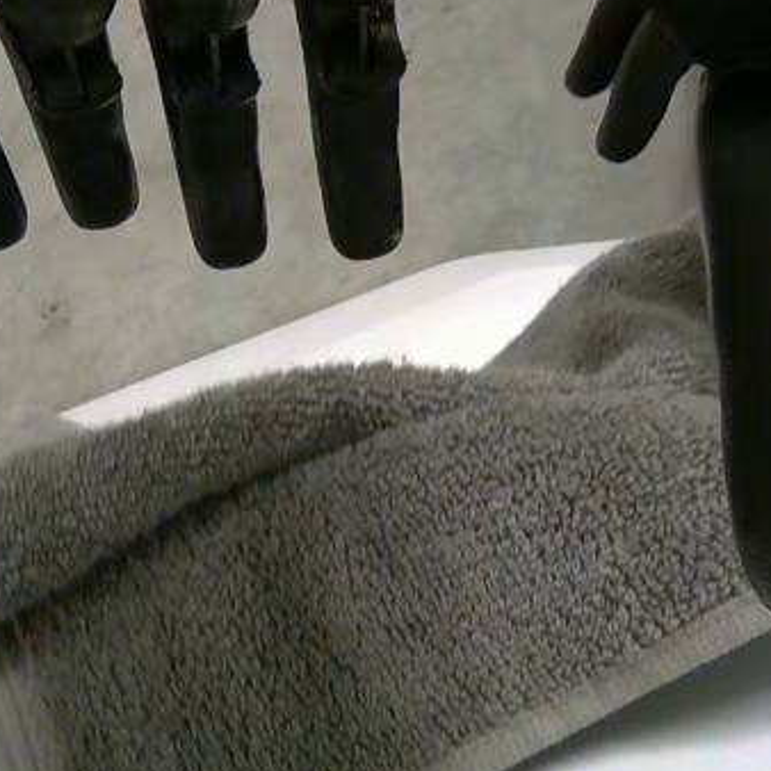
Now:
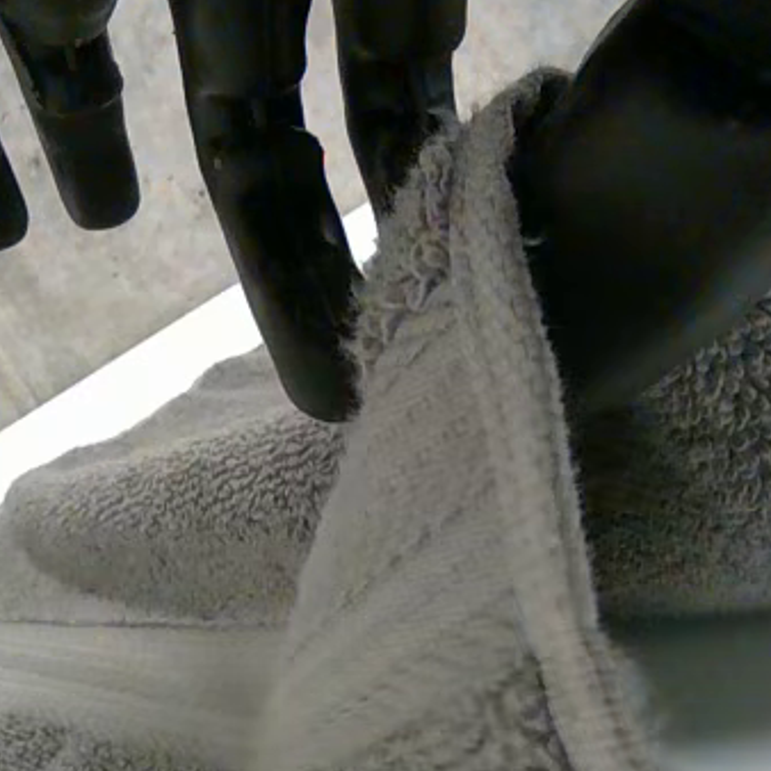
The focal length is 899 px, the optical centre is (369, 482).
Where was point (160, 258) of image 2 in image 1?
out of view
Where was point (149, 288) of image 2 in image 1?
out of view
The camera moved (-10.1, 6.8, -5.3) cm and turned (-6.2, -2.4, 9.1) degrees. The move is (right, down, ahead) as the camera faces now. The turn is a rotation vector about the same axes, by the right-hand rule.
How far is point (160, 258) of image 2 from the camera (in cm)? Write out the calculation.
Same point in image 1: out of view, so can't triangulate
Depth ≈ 72.4 cm
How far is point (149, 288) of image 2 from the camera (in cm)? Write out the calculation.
Same point in image 1: out of view, so can't triangulate
Depth ≈ 72.1 cm
